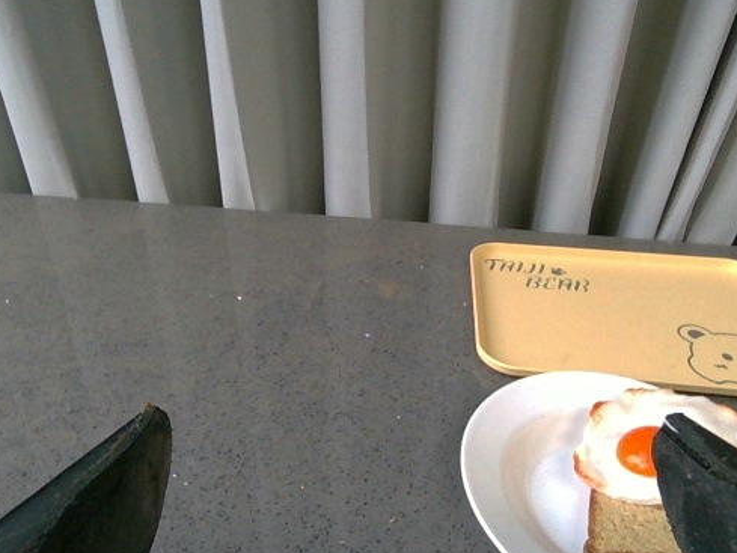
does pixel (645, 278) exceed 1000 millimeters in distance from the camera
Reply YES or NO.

NO

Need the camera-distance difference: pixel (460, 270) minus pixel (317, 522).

290 millimeters

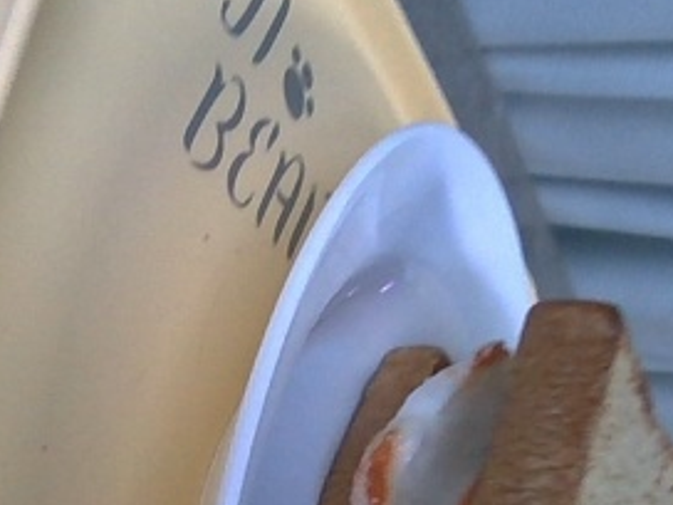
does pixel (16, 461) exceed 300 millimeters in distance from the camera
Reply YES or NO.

NO

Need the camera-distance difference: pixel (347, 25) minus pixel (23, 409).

117 millimeters

